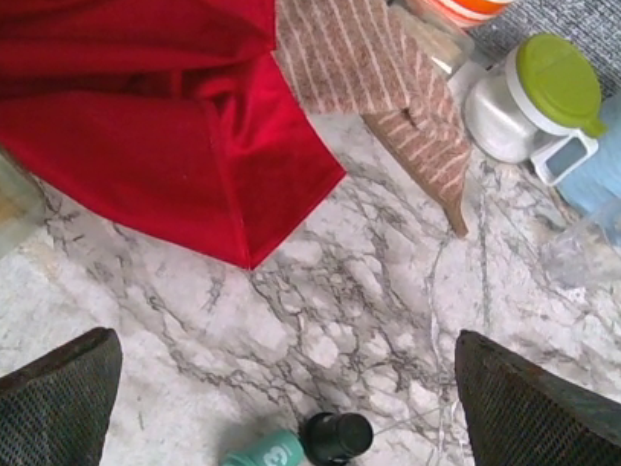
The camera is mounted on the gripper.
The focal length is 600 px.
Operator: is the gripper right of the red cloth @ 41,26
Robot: yes
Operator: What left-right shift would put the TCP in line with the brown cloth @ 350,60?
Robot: 5.0 centimetres right
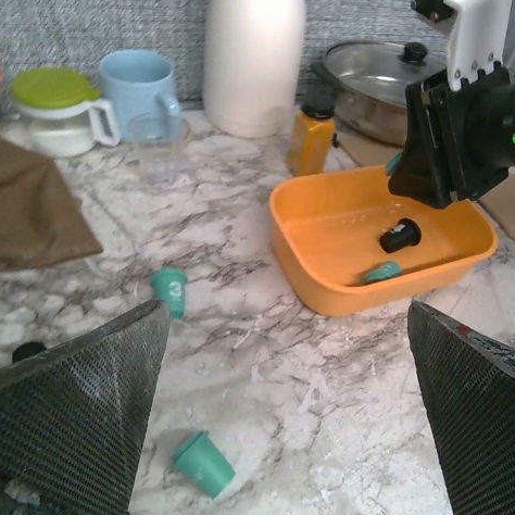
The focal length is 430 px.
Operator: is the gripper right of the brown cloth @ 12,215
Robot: yes
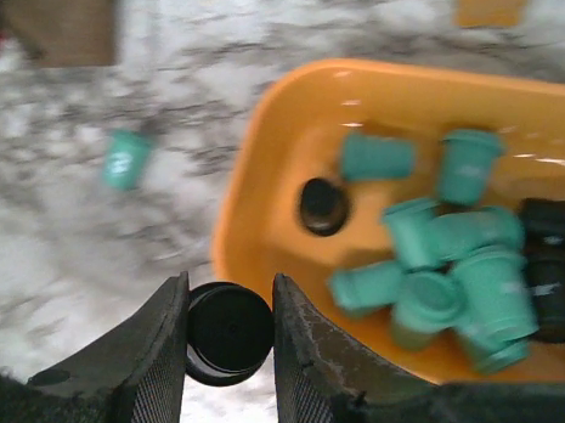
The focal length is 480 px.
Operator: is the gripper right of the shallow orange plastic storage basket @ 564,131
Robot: no
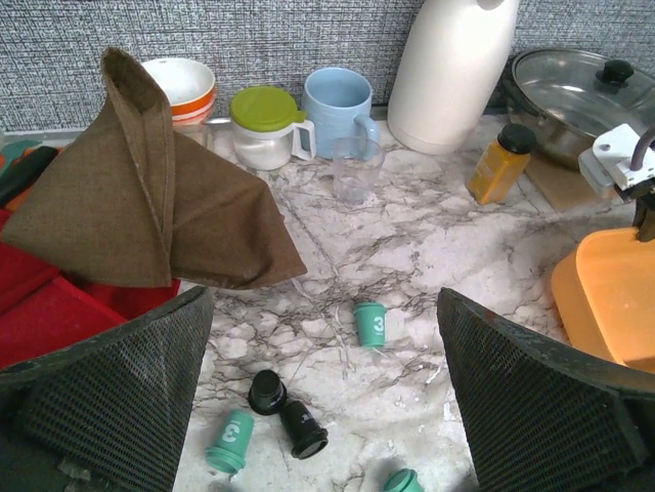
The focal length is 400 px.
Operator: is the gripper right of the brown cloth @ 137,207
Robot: yes
